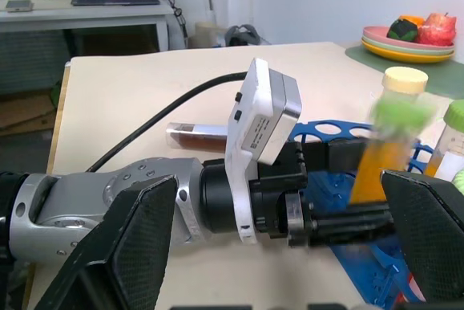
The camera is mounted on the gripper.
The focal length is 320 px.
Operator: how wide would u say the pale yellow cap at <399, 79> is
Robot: 3.2 cm
